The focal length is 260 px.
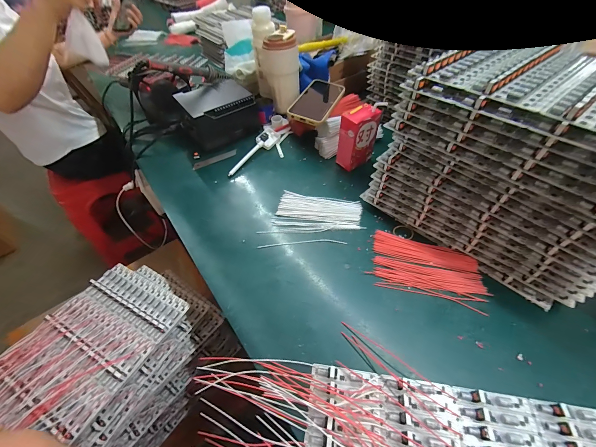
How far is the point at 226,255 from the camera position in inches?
15.76

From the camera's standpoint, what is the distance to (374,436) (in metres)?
0.26

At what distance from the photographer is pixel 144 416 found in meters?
0.45

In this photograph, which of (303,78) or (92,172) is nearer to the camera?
(303,78)

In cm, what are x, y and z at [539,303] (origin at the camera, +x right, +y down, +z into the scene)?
(31.3, 10.4, 33.8)

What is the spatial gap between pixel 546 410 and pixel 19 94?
3.101 ft

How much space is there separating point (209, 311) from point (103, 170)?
2.570 feet

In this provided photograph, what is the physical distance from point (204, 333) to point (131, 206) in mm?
356

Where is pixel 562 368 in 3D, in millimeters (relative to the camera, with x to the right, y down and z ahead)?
(295, 162, 289)

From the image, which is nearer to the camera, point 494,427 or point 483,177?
point 494,427

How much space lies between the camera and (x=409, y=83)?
1.070 ft

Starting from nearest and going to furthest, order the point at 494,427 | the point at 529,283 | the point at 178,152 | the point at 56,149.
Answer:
1. the point at 494,427
2. the point at 529,283
3. the point at 178,152
4. the point at 56,149

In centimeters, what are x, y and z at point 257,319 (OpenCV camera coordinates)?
(-5.3, 12.5, 34.0)

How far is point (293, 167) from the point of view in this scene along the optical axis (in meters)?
0.52

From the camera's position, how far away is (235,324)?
338 millimetres

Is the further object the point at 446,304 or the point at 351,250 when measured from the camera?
the point at 351,250

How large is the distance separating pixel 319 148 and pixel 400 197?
213mm

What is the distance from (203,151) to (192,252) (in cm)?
24.6

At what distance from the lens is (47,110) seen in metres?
0.67

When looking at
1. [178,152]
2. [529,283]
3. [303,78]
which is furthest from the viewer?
[303,78]

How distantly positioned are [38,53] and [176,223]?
0.43 metres

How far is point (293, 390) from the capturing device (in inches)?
10.98

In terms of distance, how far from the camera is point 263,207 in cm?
46.4
